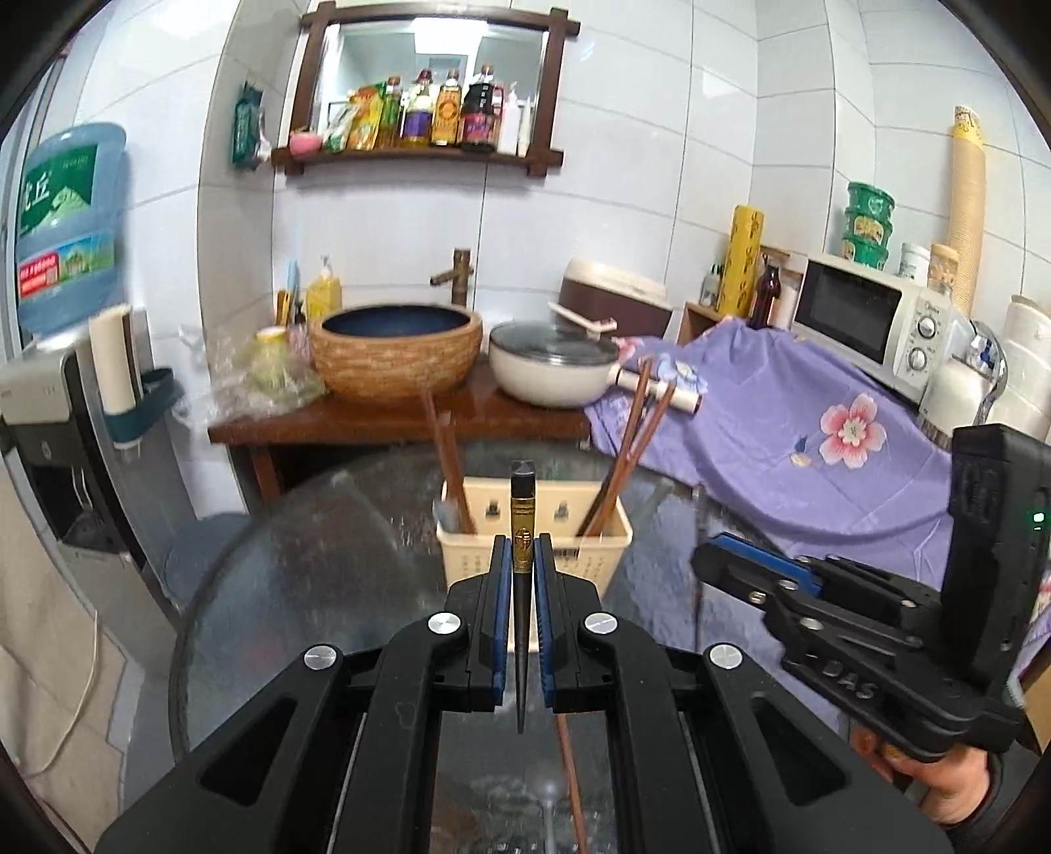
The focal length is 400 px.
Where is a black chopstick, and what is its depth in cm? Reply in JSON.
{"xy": [523, 519], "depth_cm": 11.5}
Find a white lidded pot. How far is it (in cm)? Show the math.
Position in the image: (552, 368)
Endpoints: (491, 364), (617, 364)
Apparent size = 617 - 491 = 126 px
True size ≈ 25.6 cm
Depth = focal length × true size / apparent size = 400 × 25.6 / 126 = 81.3 cm
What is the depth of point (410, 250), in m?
0.971
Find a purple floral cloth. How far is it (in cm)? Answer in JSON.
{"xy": [789, 447], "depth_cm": 72.9}
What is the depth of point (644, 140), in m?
0.913
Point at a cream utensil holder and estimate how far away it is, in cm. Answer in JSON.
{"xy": [582, 561], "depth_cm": 29.0}
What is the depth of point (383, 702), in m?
0.055
